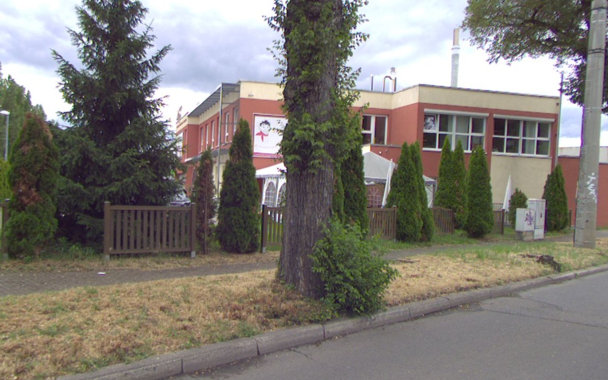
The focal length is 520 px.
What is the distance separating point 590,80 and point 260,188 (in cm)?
1170

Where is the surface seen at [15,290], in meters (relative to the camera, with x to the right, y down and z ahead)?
(-3.97, 1.33, 6.64)

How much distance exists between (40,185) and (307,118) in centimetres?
557

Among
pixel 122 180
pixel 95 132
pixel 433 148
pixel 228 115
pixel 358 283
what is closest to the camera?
pixel 358 283

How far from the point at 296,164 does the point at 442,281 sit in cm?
387

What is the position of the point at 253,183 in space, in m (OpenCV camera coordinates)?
(-1.16, -0.14, 11.82)

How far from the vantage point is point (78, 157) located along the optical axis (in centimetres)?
1016

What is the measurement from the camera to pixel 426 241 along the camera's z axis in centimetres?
1716

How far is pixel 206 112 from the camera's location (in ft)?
118

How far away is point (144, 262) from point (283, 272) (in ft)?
12.9

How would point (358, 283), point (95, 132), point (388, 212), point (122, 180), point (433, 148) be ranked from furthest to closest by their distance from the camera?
point (433, 148) > point (388, 212) > point (95, 132) > point (122, 180) > point (358, 283)

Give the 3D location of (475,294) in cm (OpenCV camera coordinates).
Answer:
(273, 165, 899)

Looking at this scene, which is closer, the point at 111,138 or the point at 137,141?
the point at 137,141

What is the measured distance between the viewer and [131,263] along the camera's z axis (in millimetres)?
9373

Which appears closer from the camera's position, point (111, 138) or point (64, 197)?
point (64, 197)

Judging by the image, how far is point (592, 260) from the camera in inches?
574

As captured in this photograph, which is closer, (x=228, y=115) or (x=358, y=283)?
(x=358, y=283)

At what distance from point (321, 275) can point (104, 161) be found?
6.10m

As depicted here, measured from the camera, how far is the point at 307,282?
6.60m

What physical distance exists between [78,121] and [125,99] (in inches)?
46.6

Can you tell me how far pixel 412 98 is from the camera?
93.2 feet

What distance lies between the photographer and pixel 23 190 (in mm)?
8642

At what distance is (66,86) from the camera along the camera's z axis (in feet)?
35.6
